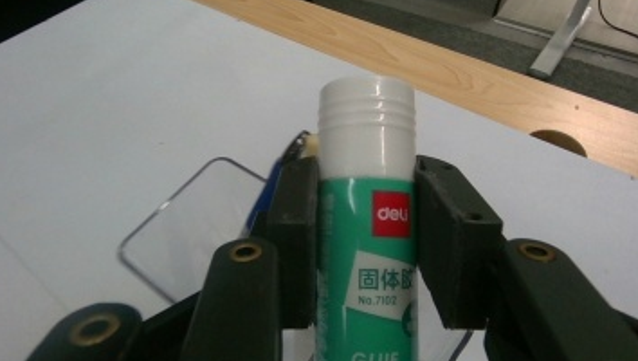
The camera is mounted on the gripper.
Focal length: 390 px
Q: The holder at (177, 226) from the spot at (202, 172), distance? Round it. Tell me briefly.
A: Around 3 cm, point to point.
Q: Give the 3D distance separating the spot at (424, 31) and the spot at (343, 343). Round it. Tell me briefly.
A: ~158 cm
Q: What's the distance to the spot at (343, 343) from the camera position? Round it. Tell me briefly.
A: 7 cm or so.
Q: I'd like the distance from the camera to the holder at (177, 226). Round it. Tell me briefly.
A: Maybe 18 cm.
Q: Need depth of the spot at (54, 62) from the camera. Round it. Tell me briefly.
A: Roughly 41 cm from the viewpoint.
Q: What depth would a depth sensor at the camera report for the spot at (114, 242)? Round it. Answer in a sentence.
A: It's roughly 28 cm from the lens.
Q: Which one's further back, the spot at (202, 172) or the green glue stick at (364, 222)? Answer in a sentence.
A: The spot at (202, 172) is further away.
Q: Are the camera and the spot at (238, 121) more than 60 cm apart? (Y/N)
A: N
